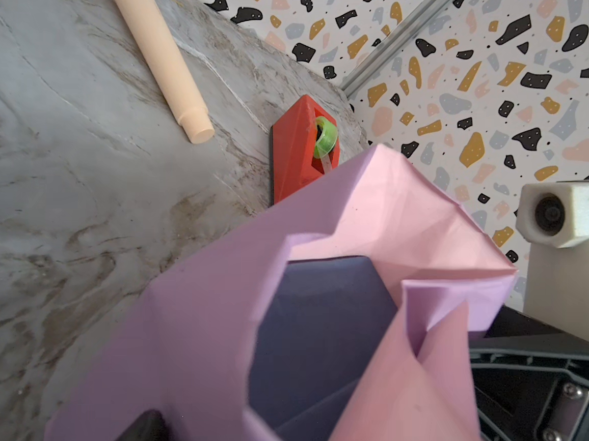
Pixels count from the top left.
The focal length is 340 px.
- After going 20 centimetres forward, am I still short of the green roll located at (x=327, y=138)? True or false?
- true
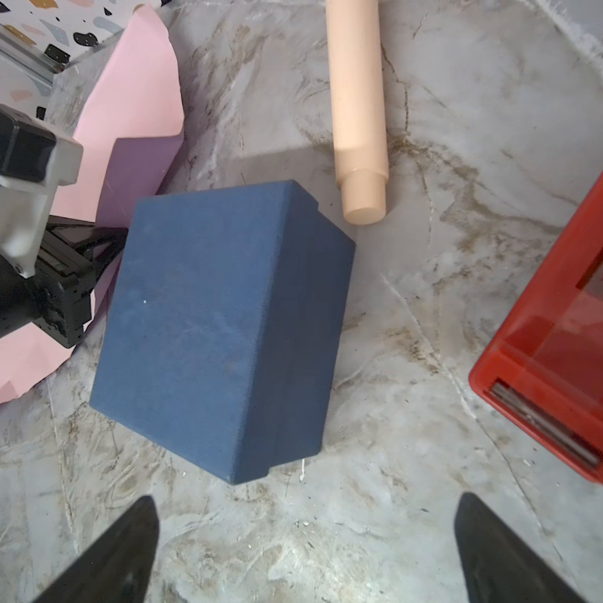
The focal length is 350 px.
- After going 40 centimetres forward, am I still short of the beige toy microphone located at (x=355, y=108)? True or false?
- false
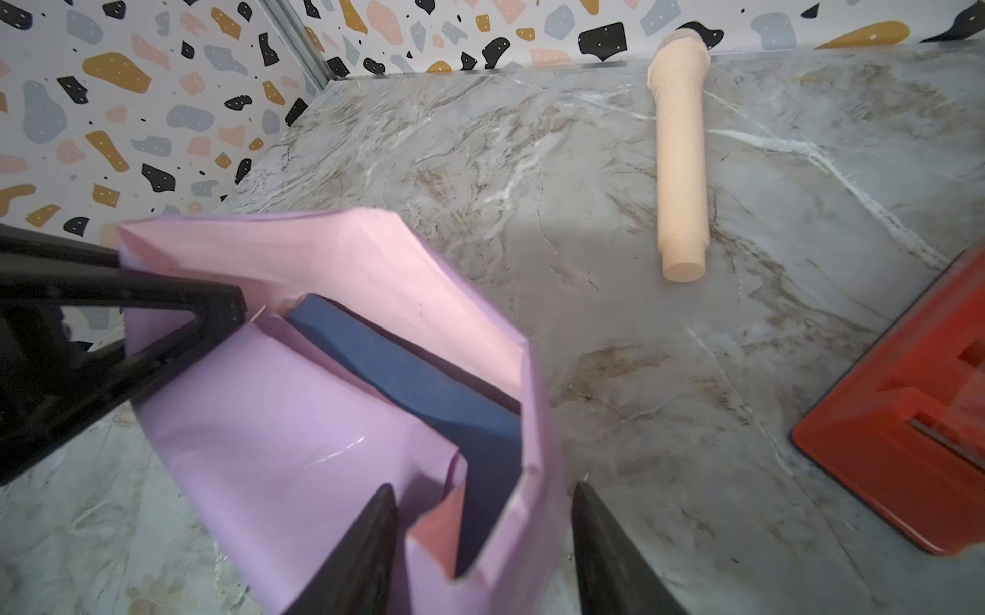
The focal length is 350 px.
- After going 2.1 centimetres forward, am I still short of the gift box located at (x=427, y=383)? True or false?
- true
